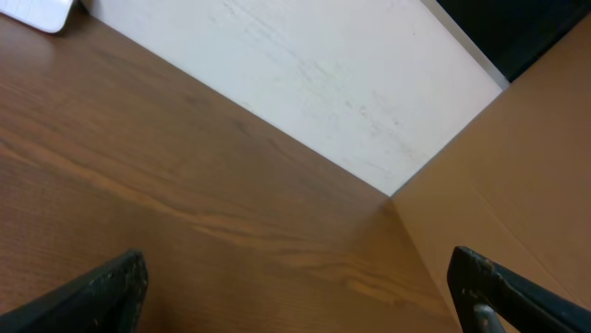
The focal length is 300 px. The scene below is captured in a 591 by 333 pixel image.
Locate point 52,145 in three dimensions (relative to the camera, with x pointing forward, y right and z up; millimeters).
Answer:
(271, -220, 18)

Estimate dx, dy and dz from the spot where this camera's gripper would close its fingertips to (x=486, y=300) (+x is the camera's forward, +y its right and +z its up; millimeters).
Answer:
(-21, 49, 1)

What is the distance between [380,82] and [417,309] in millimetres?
418

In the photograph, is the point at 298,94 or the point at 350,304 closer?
the point at 350,304

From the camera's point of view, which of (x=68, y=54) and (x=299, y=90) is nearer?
(x=68, y=54)

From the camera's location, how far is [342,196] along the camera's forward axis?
1.918ft

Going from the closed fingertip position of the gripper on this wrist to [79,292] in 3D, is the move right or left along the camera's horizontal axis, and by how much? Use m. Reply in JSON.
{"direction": "left", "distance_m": 0.049}

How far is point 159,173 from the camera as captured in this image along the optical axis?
33.0 centimetres

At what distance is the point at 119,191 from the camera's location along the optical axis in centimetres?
28.1

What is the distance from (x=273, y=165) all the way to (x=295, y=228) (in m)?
0.134

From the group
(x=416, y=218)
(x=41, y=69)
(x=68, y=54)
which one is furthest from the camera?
(x=416, y=218)

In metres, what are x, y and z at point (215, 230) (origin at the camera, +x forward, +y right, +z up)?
(0.320, -0.082, -0.070)

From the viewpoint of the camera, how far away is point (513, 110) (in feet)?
1.991

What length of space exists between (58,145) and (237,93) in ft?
1.161

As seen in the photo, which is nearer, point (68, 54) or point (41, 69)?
point (41, 69)

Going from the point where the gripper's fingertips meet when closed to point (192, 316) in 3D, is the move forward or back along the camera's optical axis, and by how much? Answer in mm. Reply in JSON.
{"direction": "forward", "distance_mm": 143}

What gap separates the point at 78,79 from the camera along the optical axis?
0.357 m

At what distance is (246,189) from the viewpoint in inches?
16.05

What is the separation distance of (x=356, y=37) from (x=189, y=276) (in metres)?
0.491

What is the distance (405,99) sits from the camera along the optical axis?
0.634 metres

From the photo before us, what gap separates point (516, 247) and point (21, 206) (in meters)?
0.636

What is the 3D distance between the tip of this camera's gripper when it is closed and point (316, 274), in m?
0.295

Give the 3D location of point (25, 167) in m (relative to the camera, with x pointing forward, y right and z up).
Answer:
(0.241, -0.218, -0.002)

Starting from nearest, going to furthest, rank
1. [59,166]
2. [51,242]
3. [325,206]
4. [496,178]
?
[51,242]
[59,166]
[325,206]
[496,178]

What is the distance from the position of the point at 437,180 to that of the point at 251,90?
0.458 m

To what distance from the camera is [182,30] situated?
51.7 cm

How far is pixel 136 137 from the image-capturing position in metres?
0.348
